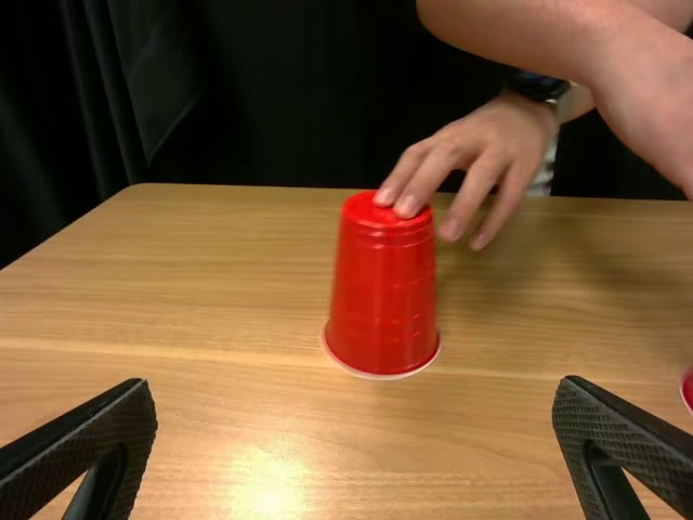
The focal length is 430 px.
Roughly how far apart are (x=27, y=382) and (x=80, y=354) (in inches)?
1.43

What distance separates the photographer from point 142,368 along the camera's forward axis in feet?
1.02

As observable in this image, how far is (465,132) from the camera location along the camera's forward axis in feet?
1.02

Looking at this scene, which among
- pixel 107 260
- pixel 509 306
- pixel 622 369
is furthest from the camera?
pixel 107 260

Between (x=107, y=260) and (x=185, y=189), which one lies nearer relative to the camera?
(x=107, y=260)

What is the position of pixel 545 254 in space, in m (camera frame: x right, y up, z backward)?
(0.211, 0.004, -0.458)

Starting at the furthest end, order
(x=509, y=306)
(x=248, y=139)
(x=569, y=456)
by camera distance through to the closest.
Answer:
1. (x=248, y=139)
2. (x=509, y=306)
3. (x=569, y=456)

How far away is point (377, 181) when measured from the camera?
27.97 inches

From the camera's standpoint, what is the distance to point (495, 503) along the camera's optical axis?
225 mm

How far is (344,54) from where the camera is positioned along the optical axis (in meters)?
0.63

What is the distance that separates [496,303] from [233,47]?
1.754ft

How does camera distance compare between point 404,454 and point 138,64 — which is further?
point 138,64

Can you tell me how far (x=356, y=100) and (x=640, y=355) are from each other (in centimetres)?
50.7

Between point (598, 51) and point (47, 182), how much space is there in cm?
78.0

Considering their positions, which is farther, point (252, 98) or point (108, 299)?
point (252, 98)

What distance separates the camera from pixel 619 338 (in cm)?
33.8

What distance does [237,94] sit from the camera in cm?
66.6

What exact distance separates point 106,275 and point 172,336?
13.5 cm

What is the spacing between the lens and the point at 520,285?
0.41 metres

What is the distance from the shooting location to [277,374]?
30.6cm

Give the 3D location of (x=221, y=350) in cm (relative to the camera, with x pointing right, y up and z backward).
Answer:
(-10.0, -7.2, -32.8)

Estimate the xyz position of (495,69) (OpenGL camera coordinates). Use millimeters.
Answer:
(209, 271, -605)

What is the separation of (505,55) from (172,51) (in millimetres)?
492
